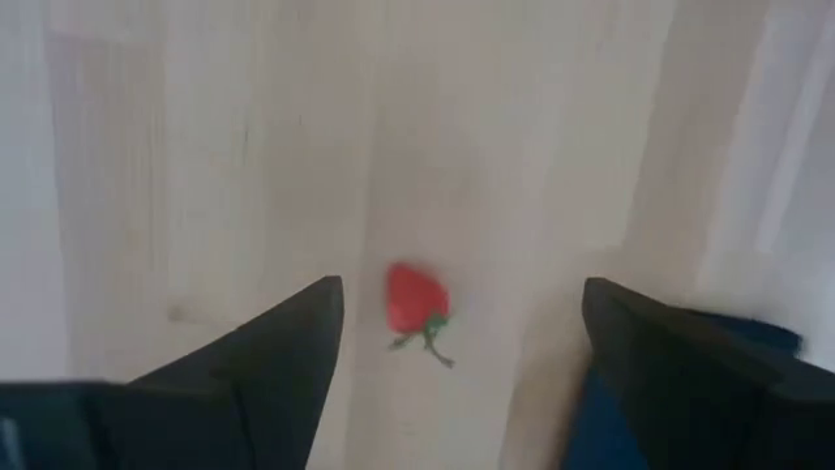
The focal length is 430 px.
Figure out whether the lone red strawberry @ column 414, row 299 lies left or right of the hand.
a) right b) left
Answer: b
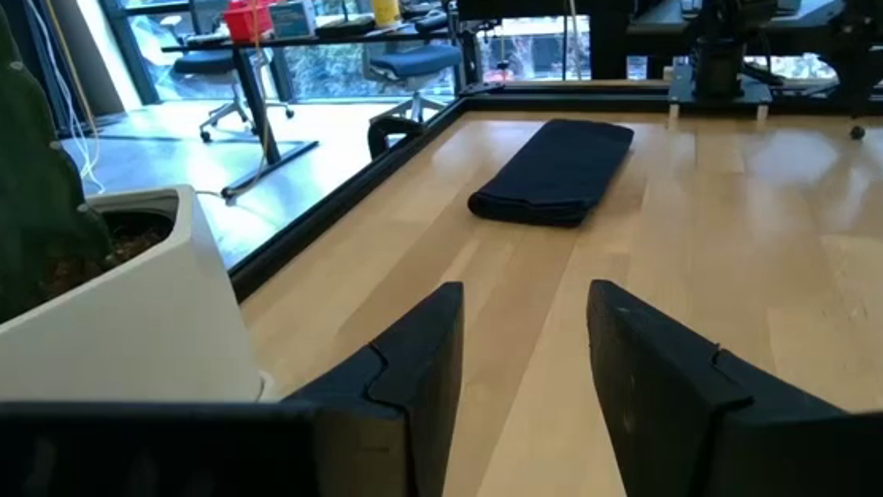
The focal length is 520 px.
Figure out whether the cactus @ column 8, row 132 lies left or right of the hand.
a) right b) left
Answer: b
